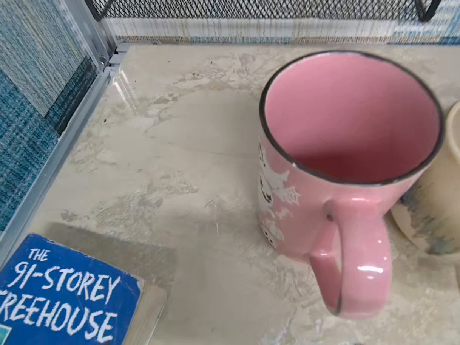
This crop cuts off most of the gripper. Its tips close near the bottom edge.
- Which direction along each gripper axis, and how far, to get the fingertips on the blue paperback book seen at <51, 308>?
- 12.4 cm to the left; 6.1 cm down; 6.4 cm forward
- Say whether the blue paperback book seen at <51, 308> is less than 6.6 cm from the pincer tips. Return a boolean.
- False
